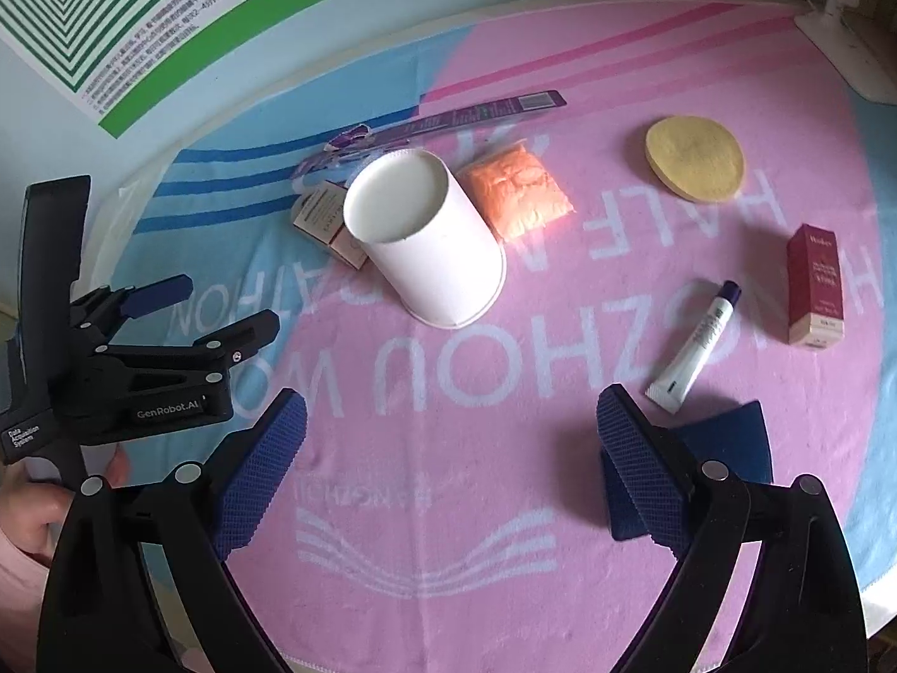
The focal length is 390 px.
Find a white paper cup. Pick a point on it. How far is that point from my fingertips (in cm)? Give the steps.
Where the fingertips would meet: at (453, 394), depth ≈ 12.9 cm
White paper cup: at (412, 216), depth ≈ 16.4 cm
Ahead = object depth - fingertip depth = 16.4 - 12.9 = 3.5 cm
Right of the fingertips ≈ -1.7 cm
Down from the fingertips ≈ -6.7 cm
Straight-line distance = √(ahead² + right² + down²) = √(3.5² + (-1.7)² + (-6.7)²) = 7.7 cm
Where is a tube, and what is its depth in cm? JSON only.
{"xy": [671, 387], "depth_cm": 17.5}
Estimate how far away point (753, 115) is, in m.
0.216
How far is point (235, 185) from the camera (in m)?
0.362
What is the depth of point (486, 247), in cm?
20.0
